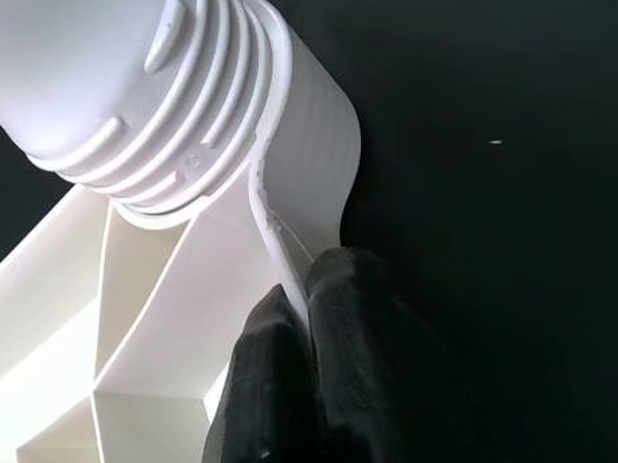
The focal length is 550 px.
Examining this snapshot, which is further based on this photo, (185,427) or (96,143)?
(185,427)

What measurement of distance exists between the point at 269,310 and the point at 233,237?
0.032 m

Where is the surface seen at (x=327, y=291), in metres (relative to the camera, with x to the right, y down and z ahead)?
(0.002, 0.008, 0.072)

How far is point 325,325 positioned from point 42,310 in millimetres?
162

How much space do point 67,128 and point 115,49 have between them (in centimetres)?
1.6

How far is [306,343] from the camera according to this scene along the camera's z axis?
0.077 metres

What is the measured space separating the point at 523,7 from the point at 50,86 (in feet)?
0.377

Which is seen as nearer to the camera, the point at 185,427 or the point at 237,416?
the point at 237,416

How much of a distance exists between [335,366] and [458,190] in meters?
0.083

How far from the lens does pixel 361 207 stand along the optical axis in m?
0.144

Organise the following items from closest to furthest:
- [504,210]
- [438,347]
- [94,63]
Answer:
[438,347] → [94,63] → [504,210]

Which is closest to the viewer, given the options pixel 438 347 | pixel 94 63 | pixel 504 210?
pixel 438 347

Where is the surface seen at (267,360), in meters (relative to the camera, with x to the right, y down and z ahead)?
(-0.005, 0.017, 0.071)

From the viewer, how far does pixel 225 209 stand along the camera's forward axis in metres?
0.110

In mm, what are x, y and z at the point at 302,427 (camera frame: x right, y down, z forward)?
(-1, 23, 64)

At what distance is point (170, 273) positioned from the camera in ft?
0.389

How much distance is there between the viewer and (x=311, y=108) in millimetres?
113

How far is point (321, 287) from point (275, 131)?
41 mm

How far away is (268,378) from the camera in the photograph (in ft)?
0.223

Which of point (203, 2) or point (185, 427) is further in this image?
point (185, 427)

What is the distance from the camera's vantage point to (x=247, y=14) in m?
0.106

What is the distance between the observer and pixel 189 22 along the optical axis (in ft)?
0.313

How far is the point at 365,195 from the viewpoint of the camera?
144 mm
